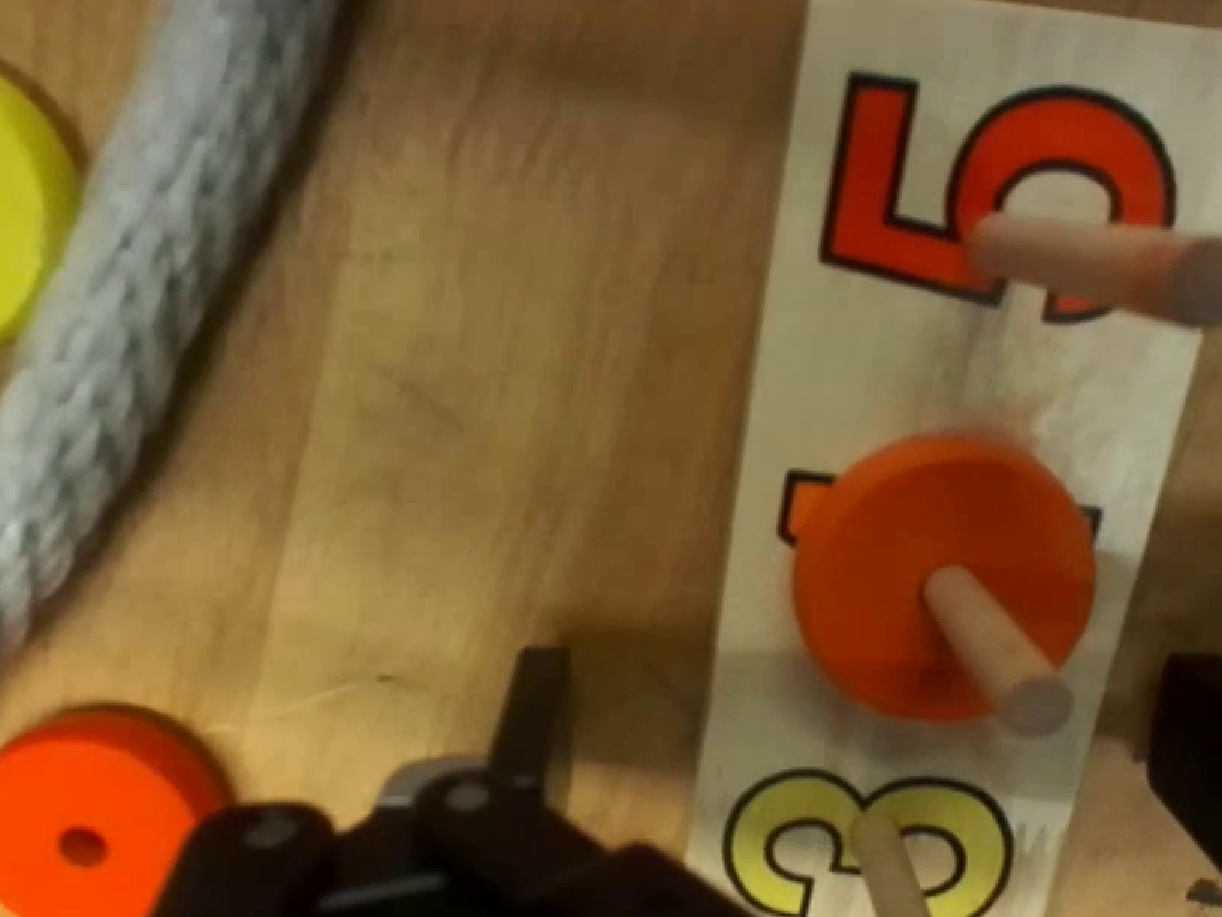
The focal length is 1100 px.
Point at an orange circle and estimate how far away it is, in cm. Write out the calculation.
Pixel: (874, 576)
Edge pixels: (810, 653), (1071, 498)
Size in the image = √((1071 − 810)² + (653 − 498)²) = 304 px
Real size ≈ 3.7 cm
Distance = focal length × real size / size in the image = 1100 × 3.7 / 304 = 13.4 cm
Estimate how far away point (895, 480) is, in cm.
13.4
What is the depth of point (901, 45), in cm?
12.4
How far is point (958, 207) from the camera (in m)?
0.130
